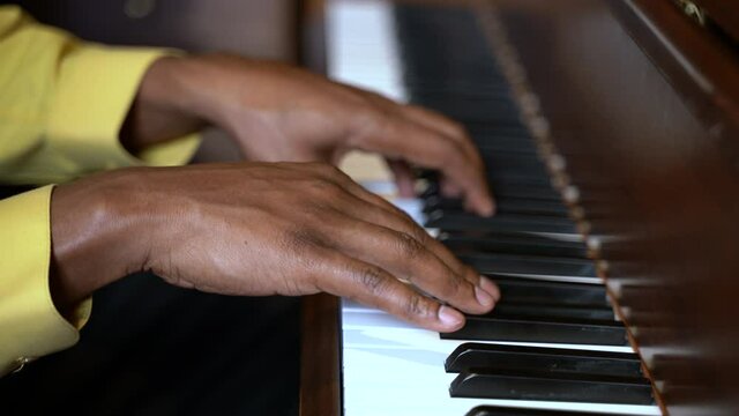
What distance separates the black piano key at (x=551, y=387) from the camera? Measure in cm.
65.6 centimetres.
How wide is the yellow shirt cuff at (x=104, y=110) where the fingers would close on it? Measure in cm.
7.6 centimetres.
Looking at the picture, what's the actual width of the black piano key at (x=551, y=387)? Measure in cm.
1.1 centimetres.
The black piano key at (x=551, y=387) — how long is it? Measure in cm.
8.7 centimetres.
